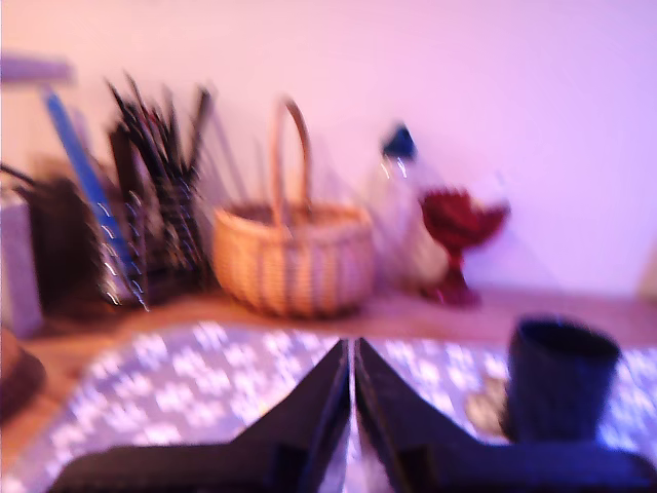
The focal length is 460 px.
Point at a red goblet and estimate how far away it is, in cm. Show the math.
Location: (457, 223)
Opposite edges: (436, 300), (469, 194)
Size in the image = √((469 − 436)² + (300 − 194)²) = 111 px
True size ≈ 16.3 cm
Depth = focal length × true size / size in the image = 460 × 16.3 / 111 = 67.5 cm
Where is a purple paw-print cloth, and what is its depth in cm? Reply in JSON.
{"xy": [195, 382], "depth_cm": 46.0}
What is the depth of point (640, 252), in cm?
73.2
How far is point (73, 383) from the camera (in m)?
0.449
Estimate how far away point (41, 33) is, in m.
0.665
